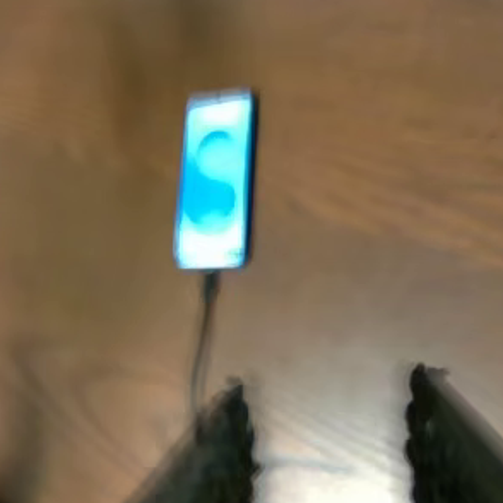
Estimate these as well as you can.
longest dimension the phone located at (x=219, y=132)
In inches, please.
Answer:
About 6.7 inches
